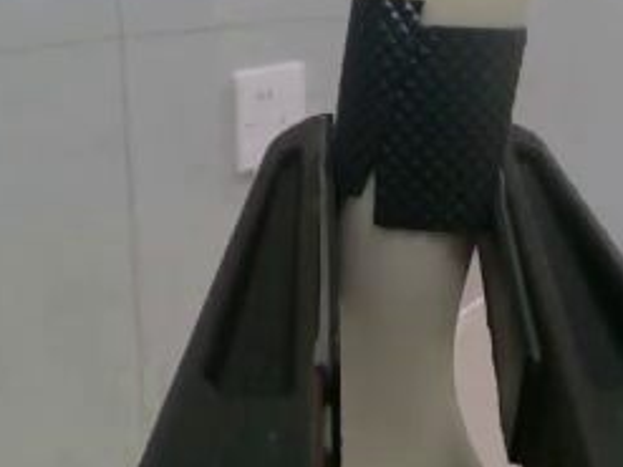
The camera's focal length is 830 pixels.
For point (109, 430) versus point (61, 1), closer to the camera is point (61, 1).
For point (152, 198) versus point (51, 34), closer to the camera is point (51, 34).
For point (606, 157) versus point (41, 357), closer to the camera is point (41, 357).
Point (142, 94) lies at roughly 56 cm from the camera.
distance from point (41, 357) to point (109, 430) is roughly 10 cm
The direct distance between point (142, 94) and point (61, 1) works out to 9 cm.
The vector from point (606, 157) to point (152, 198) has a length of 88 cm.
